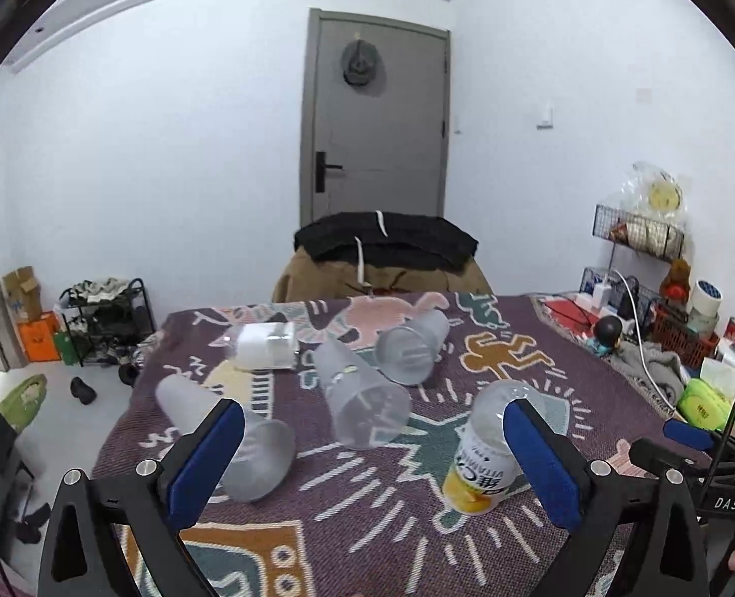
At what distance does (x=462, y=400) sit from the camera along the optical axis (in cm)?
38.0

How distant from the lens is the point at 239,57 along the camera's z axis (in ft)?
3.960

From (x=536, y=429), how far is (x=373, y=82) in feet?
6.118

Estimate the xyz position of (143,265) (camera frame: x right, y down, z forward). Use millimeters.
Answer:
(-1336, -208, 1493)

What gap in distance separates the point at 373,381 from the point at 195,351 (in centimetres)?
33.1

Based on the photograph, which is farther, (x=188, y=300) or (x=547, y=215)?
(x=188, y=300)

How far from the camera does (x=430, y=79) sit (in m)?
1.509

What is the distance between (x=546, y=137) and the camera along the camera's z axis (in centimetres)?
95.1

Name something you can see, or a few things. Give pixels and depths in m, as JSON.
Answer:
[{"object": "coarse woven cloth blanket", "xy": [470, 539], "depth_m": 0.200}]

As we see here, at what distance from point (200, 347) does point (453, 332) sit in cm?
44.8

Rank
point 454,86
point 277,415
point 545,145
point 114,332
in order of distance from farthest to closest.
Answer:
1. point 454,86
2. point 114,332
3. point 545,145
4. point 277,415

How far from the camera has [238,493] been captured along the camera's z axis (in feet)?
0.697

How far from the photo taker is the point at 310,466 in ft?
0.926

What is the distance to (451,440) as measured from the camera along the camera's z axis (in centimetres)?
31.8

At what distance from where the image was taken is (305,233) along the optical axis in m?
0.776

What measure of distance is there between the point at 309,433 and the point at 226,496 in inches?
4.79

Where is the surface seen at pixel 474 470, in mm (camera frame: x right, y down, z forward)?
(83, 132, 204)

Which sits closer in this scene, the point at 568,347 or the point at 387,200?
the point at 568,347
